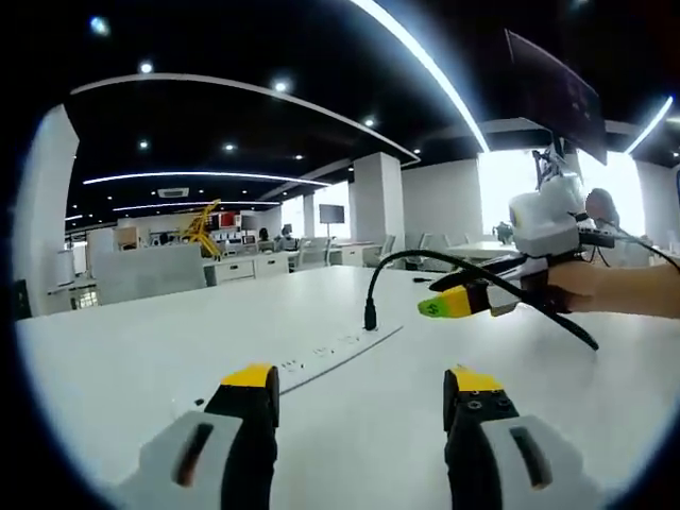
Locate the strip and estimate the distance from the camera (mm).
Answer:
[338,351], 245 mm

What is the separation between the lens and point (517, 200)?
0.19 m

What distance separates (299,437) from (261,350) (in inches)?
5.85

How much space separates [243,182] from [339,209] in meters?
2.81

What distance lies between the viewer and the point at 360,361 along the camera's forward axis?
223mm

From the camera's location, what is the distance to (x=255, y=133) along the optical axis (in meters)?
2.95

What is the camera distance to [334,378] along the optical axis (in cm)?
19.3

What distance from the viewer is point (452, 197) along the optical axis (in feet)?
14.30

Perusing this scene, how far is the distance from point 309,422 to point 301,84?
2976mm

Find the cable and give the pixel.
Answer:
[422, 254]

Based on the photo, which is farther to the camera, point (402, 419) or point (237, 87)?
point (237, 87)

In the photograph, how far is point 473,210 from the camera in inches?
160.31

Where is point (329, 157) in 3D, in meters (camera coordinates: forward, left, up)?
(4.415, 0.562, 2.189)

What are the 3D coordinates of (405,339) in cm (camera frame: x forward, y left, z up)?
(26.9, -6.2, -10.0)

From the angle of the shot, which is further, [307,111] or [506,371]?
[307,111]

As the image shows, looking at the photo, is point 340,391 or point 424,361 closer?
point 340,391

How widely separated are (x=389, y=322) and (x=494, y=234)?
9.854 feet

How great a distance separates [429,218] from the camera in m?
4.80

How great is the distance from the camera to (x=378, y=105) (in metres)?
2.59
